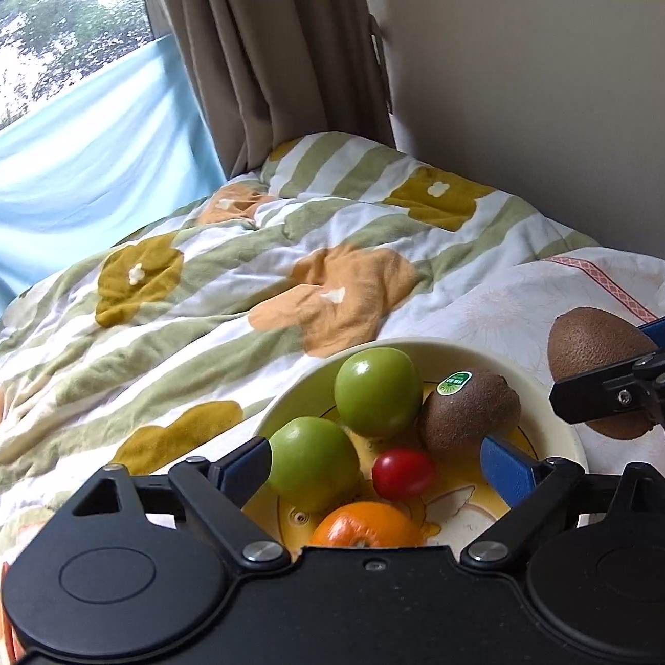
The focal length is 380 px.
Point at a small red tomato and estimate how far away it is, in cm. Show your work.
Pixel: (404, 473)
Endpoints: (371, 475), (436, 475)
Span in the image = 436 - 371 = 65 px
Real span ~ 3.7 cm
Depth = focal length * real span / span in the image = 380 * 3.7 / 65 = 21.6 cm
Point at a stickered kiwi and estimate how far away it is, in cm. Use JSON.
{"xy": [470, 409], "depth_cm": 20.5}
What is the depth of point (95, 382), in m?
0.558
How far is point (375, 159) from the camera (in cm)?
88.2
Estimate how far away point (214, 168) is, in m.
1.136
